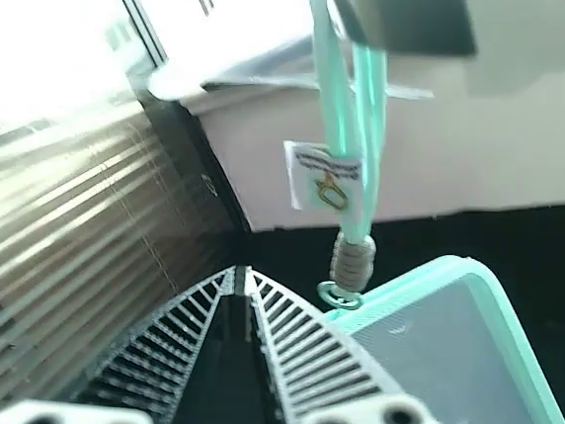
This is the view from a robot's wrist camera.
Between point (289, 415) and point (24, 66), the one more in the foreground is point (289, 415).
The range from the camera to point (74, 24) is 24.1 inches.
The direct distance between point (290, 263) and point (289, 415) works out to 24.3 inches.
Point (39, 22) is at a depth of 22.5 inches.
